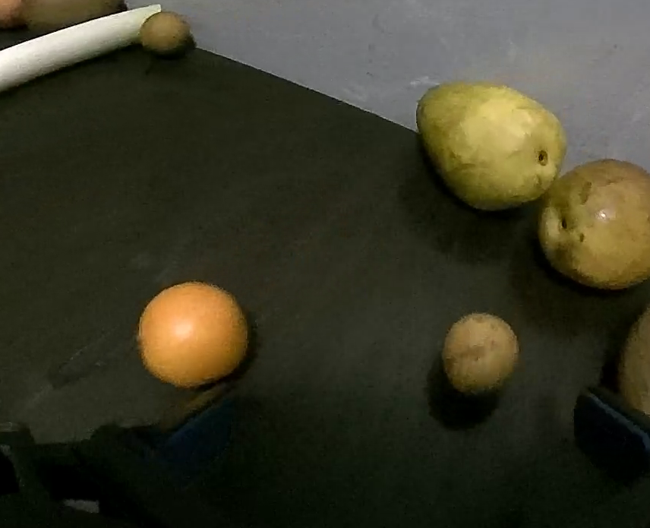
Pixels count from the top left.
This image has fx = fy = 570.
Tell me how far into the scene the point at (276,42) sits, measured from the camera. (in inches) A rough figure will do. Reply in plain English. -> The point at (276,42) lies at roughly 12 in from the camera.
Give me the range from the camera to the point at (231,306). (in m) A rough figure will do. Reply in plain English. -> In camera coordinates, the point at (231,306) has a depth of 0.18 m.
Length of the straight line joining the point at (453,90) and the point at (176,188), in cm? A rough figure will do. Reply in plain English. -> The actual distance between the point at (453,90) and the point at (176,188) is close to 13 cm.
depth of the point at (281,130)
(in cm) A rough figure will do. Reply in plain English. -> Looking through the camera, the point at (281,130) is about 28 cm away.
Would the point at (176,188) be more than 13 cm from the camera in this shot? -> Yes.
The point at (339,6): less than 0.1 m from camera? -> No.
